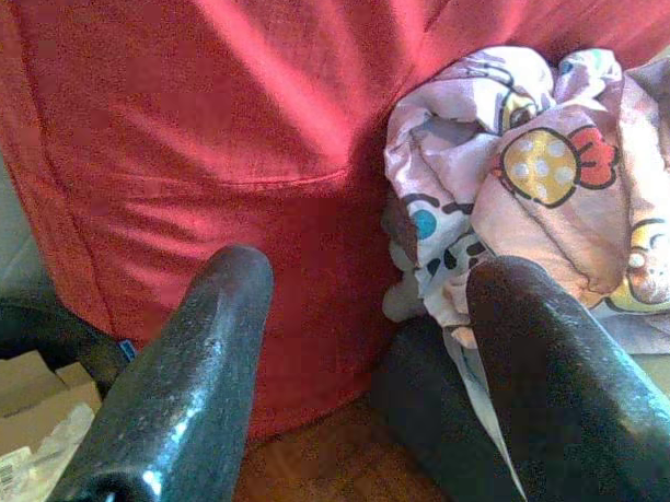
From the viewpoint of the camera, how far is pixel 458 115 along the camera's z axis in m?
0.40

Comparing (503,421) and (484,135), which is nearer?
(503,421)

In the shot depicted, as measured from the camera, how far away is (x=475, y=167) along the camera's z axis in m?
0.39

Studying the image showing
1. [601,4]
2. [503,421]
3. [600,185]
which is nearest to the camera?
[503,421]

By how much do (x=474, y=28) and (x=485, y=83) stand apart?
4.8cm

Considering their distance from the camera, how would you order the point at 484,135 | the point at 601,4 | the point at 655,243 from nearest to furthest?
the point at 655,243
the point at 484,135
the point at 601,4

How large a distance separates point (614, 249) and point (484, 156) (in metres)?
0.13

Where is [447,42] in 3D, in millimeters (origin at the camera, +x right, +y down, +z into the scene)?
(97, -181, 378)

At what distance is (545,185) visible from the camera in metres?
0.35

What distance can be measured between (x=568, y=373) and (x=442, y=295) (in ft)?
1.22

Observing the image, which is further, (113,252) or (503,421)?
(113,252)

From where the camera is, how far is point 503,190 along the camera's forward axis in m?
0.36

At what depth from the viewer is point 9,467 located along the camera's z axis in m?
0.46

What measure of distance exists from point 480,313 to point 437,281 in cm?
33.8

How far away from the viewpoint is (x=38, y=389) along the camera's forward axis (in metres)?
0.48

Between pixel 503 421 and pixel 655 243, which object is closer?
pixel 503 421

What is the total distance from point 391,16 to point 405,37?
3.5 centimetres

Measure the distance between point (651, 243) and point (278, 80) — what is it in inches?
10.62

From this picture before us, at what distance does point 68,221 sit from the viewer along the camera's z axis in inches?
12.20

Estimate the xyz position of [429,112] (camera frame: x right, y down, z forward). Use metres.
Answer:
(0.089, -0.131, 0.413)

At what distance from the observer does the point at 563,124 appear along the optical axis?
36.5cm

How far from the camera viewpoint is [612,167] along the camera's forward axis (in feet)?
1.08

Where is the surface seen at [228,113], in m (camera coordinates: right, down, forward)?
(-0.066, -0.085, 0.272)
